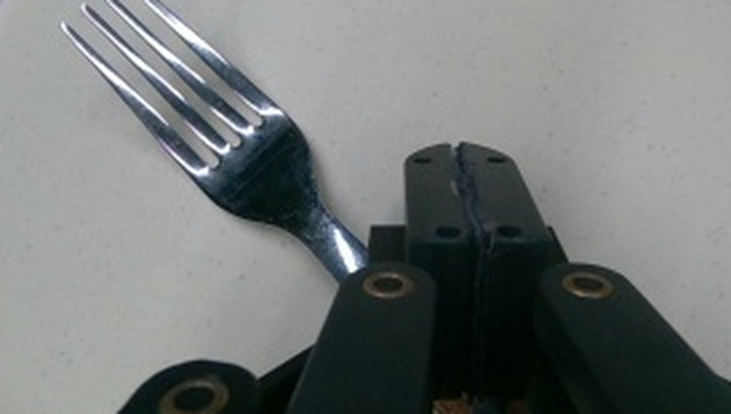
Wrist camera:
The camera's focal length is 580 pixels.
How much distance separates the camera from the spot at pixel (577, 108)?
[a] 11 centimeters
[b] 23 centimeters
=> [a] 11 centimeters
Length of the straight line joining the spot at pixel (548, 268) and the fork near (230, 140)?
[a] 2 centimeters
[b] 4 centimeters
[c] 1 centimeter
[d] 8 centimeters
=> [d] 8 centimeters
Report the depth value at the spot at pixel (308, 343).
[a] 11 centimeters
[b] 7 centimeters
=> [a] 11 centimeters
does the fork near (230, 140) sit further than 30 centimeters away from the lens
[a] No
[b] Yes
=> [a] No
